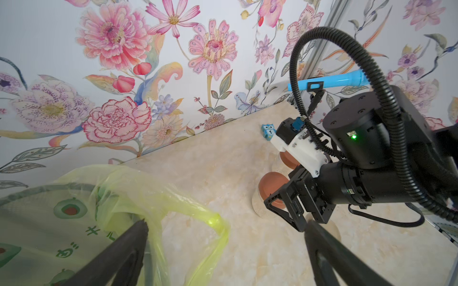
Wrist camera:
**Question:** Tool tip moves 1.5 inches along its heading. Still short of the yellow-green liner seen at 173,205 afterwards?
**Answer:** Yes.

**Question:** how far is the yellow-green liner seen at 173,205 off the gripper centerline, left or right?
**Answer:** 2.8 inches left.

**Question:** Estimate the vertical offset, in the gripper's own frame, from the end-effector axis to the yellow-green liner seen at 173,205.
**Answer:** 3.2 inches down.

